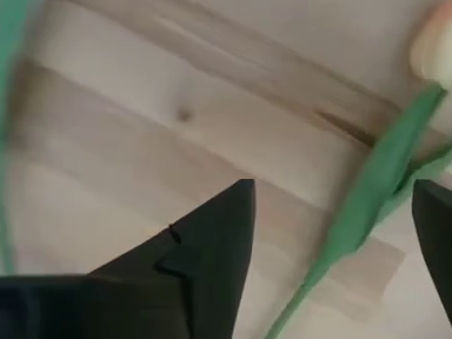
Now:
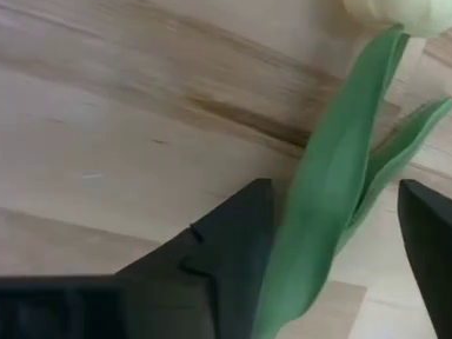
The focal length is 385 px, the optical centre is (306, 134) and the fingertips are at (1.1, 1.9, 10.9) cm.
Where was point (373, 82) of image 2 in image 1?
[416, 119]
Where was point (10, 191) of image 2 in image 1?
[214, 143]
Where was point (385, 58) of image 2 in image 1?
[426, 104]
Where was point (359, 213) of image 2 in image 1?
[398, 195]
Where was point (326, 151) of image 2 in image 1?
[383, 154]
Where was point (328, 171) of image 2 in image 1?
[385, 162]
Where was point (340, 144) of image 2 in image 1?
[392, 151]
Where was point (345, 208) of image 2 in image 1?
[388, 190]
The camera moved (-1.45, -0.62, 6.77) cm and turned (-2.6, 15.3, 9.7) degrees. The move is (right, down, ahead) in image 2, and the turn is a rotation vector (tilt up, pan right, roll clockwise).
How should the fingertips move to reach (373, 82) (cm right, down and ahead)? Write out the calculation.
In image 1: (416, 119)
Lens distortion: small
With the camera's turn undone = (416, 119) rotated by (2.6, -15.3, -9.7) degrees = (306, 93)
Disparity in x = 306 - 373 = -67 px
Pixels from centre = 306 - 306 = 0 px
Depth = (focal length * move right - pixels from centre * move ahead) / disparity = (385 * (-1.45) - 0 * 6.77) / (-67) = (-558.25 - 0) / (-67) = -558.25 / (-67) = 8.3 cm
Right of the camera = (x - centre x) * depth / focal length = (373 - 306) * 8.3 / 385 = 1.4 cm
Down from the camera = (y - centre y) * depth / focal length = (82 - 134) * 8.3 / 385 = -1.1 cm
From the fingertips = (right, down, depth) - fingertips = (1.4, -1.1, 8.3) - (1.1, 1.9, 10.9) = (0.3, -3.0, -2.6) cm
Would closing now pinch that exact spot? no
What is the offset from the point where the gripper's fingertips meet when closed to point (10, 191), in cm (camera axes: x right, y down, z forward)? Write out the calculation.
In image 1: (214, 143)
Lens distortion: small
With the camera's turn undone = (214, 143) rotated by (2.6, -15.3, -9.7) degrees = (97, 152)
Disparity in x = 97 - 10 = 87 px
Pixels from centre = 97 - 306 = -209 px
Depth = (focal length * move right - pixels from centre * move ahead) / disparity = (385 * (-1.45) - (-209) * 6.77) / 87 = (-558.25 - (-1414.93)) / 87 = 856.68 / 87 = 9.8 cm
Right of the camera: about -7.7 cm
Down from the camera: about 1.5 cm
From the fingertips = (right, down, depth) - fingertips = (-7.7, 1.5, 9.8) - (1.1, 1.9, 10.9) = (-8.8, -0.4, -1.1) cm
Would closing now pinch that exact spot? no
